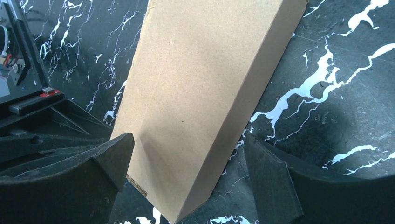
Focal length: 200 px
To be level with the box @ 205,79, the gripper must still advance 1.9 centimetres.
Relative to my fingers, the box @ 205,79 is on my right.
